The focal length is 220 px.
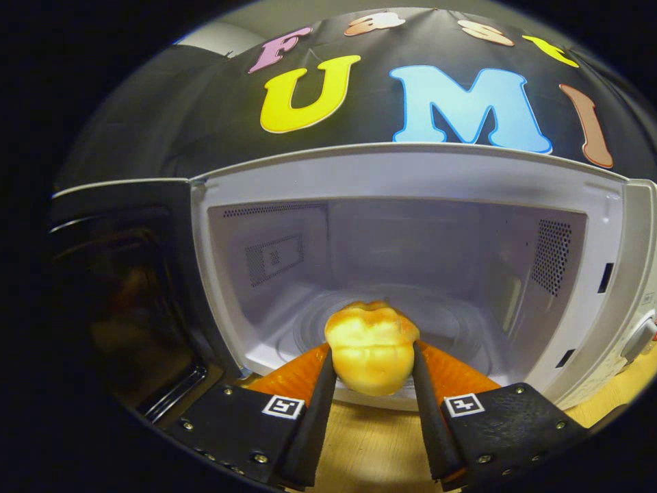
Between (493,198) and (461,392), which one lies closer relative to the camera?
(461,392)

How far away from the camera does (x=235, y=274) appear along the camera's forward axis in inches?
8.53

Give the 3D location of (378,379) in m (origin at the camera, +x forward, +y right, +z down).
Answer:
(0.104, 0.024, 0.087)

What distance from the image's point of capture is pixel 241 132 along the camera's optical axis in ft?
1.886

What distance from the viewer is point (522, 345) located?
11.5cm

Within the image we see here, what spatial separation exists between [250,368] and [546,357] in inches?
11.21

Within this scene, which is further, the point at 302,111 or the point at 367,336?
the point at 302,111

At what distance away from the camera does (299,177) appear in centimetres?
12.4

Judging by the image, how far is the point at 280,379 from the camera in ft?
0.305

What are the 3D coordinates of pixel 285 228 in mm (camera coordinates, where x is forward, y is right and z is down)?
(299, -58, -28)

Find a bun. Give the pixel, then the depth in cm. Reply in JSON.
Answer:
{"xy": [371, 348], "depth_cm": 11.5}

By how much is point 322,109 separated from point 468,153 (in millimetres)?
514

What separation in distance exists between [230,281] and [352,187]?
0.165 metres

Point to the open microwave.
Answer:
(404, 205)

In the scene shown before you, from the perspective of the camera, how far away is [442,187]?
0.307ft

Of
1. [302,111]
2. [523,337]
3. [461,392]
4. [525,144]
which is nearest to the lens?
[461,392]

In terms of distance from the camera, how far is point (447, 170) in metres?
0.090

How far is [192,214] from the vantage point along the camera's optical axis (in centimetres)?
17.7

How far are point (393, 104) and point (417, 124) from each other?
3.36 inches
